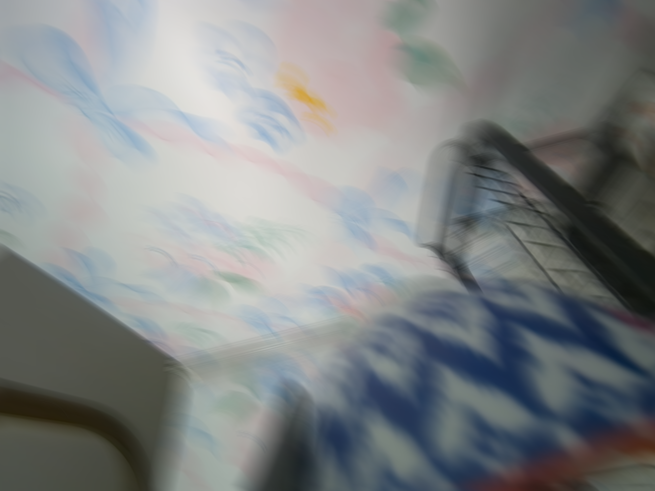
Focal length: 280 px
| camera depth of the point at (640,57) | 36.0 cm |
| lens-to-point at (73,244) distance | 44.6 cm |
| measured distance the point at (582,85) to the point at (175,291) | 76.0 cm |
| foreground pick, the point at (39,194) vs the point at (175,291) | the point at (39,194) |
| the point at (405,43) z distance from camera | 31.9 cm |
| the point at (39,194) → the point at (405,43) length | 52.1 cm |
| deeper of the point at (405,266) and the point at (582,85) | the point at (405,266) |
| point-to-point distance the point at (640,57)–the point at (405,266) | 44.3 cm |
